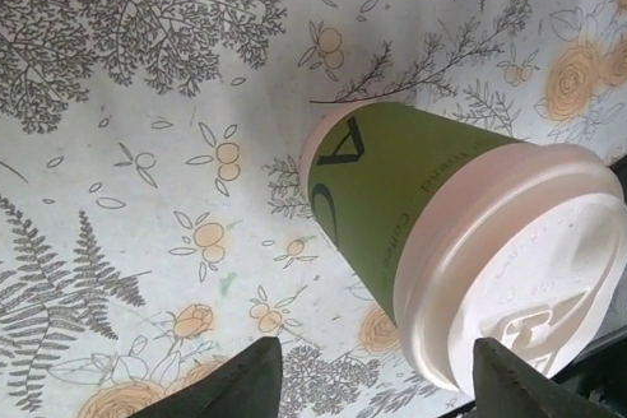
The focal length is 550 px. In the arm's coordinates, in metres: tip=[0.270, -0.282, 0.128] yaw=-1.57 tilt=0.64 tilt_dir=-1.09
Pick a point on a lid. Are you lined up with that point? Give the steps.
Lid: at (514, 284)
Going straight down, the gripper lands at: (231, 187)
Offset right in the picture ≈ 0.041 m
Offset up in the picture ≈ 0.008 m (measured parallel to the ground, though from here the point appears below the landing spot)
Picture right, in the arm's axes = (cos(yaw), sin(yaw)) = (cos(-1.57), sin(-1.57)) = (0.001, -1.000)
Picture up, in the arm's axes = (-sin(yaw), cos(yaw)) = (1.000, 0.001)
Move = offset right × picture right + offset up × picture up = 0.041 × (0.001, -1.000) + 0.008 × (1.000, 0.001) = (0.008, -0.041) m
Target = tip + move = (0.270, -0.282) + (0.008, -0.041) = (0.278, -0.323) m
Length of the move = √(0.008² + (-0.041)²) = 0.042 m
Lined up (within 0.02 m)? 0.042 ≥ 0.02, so no
